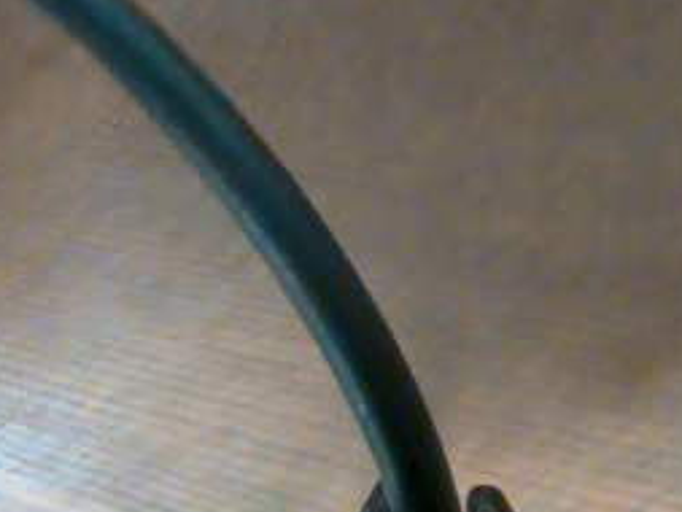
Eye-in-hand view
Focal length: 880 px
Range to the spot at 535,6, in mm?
Looks like 127 mm.

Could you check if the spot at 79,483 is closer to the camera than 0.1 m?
No.

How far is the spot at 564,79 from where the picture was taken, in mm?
That's 126 mm.

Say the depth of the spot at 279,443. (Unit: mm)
I'd estimate 154 mm.

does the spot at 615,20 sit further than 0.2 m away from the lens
No.

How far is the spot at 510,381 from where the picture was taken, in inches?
Looks like 5.2 in.

